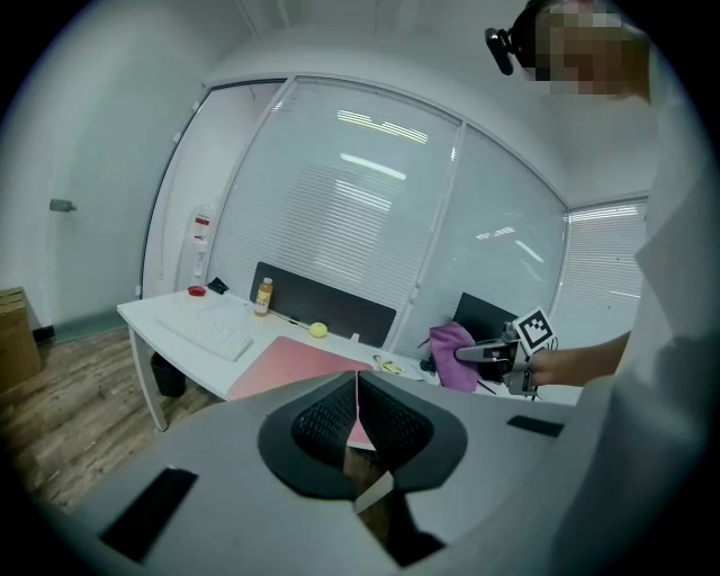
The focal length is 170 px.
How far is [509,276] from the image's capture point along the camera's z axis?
898mm

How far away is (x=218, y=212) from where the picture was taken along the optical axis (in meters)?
0.826

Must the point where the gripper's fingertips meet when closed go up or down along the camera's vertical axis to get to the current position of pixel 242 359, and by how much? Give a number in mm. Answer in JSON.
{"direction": "down", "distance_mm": 176}

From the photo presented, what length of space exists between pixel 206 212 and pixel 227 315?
31.02 inches

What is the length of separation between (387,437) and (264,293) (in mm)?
838

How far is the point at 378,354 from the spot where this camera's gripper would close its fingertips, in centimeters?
81.5

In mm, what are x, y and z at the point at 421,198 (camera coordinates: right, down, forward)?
(361, -505, 849)

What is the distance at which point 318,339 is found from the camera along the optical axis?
0.809 metres

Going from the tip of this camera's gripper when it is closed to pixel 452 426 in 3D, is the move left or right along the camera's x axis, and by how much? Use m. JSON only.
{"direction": "right", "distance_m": 0.026}

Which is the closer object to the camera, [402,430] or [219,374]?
[402,430]

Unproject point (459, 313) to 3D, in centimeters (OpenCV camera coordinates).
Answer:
(51.4, 12.3, 76.8)

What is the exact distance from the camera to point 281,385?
437 millimetres

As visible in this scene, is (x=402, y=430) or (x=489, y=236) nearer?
(x=402, y=430)

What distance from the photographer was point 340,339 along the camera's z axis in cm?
88.9

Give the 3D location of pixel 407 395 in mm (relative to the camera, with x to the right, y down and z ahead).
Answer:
(24, 51, 71)

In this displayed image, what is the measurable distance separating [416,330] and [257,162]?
4.571 feet

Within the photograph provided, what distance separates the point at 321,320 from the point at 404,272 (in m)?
0.516

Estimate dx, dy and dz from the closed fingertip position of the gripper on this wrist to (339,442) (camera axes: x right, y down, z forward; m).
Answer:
(-0.018, 0.038, -0.030)

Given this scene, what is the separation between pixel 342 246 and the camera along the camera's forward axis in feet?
2.880

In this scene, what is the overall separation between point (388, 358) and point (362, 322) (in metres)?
0.239

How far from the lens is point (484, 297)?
916 mm

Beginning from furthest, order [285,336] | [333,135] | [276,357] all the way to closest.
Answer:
1. [333,135]
2. [285,336]
3. [276,357]

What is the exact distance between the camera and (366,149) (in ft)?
2.661

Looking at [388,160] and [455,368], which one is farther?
[388,160]

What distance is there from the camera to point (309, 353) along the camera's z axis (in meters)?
0.654

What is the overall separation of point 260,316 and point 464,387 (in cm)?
87.2

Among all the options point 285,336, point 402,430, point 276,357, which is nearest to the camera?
point 402,430
